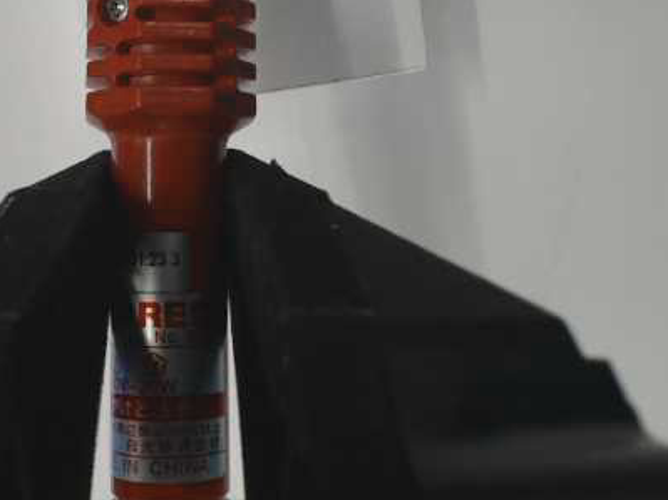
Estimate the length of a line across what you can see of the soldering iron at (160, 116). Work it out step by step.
Physical span ≈ 2.3 cm
Endpoints: (87, 116), (251, 116)
Span in pixels = 251 - 87 = 164 px
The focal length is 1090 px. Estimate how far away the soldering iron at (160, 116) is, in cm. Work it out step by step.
Depth = focal length * physical span / span in pixels = 1090 * 2.3 / 164 = 15.3 cm
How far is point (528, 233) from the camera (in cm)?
21.6
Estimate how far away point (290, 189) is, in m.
0.127
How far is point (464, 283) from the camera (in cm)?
9.1
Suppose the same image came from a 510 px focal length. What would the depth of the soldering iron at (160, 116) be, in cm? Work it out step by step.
Depth = focal length * physical span / span in pixels = 510 * 2.3 / 164 = 7.2 cm
